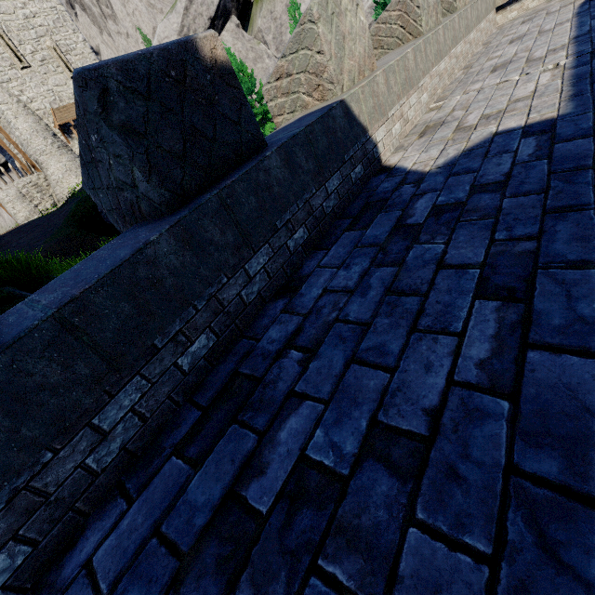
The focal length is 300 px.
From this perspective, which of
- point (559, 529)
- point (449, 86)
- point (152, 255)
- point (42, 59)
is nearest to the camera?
point (559, 529)

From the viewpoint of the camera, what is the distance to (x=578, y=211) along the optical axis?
6.62 ft

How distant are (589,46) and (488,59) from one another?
2.85 meters

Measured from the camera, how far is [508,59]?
6059 mm

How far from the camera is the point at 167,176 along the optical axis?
90.0 inches

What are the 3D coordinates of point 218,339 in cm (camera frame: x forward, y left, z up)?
(242, 64, -34)

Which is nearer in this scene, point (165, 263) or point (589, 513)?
point (589, 513)

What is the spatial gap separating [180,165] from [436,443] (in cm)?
252

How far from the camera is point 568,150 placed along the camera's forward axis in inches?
104

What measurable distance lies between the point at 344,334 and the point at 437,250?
3.37ft

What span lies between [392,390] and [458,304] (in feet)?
2.35

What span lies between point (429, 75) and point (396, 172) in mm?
3235

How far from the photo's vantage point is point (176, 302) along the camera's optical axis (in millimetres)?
2115

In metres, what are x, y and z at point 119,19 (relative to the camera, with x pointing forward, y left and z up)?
(45.72, 27.36, 42.65)

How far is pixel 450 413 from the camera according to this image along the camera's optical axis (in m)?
1.40

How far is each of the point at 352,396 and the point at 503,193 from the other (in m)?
2.29

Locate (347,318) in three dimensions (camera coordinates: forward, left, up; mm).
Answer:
(2195, -367, -154)

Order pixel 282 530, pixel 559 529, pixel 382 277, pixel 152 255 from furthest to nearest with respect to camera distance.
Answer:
pixel 382 277, pixel 152 255, pixel 282 530, pixel 559 529

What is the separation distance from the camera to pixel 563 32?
5809 mm

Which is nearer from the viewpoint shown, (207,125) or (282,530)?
(282,530)

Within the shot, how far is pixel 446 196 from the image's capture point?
2.90 metres

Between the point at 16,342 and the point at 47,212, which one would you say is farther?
the point at 47,212

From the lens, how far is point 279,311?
2.58 metres
